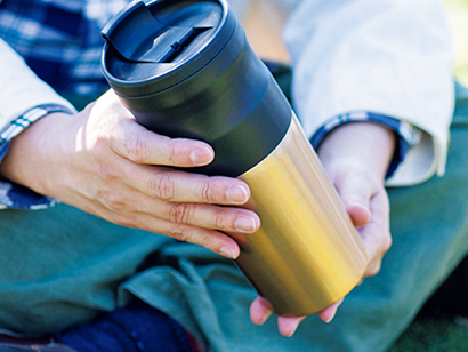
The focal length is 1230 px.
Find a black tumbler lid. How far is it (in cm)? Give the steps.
Position in the image: (164, 41)
Endpoints: (103, 72), (228, 8)
Size in the image = sqrt((228 - 103)**2 + (72 - 8)**2) = 140 px
True size ~ 7.9 cm
Depth = focal length * true size / size in the image = 1230 * 7.9 / 140 = 69.4 cm
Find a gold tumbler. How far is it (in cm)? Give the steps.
Position in the image: (247, 142)
Endpoints: (139, 0), (343, 295)
Size in the image = sqrt((343 - 139)**2 + (295 - 0)**2) = 359 px
True size ~ 20.6 cm
Depth = focal length * true size / size in the image = 1230 * 20.6 / 359 = 70.6 cm
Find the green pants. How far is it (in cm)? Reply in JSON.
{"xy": [168, 273], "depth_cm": 88.1}
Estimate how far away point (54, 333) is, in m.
0.883
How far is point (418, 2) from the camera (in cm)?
95.8
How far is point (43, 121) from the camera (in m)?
0.800
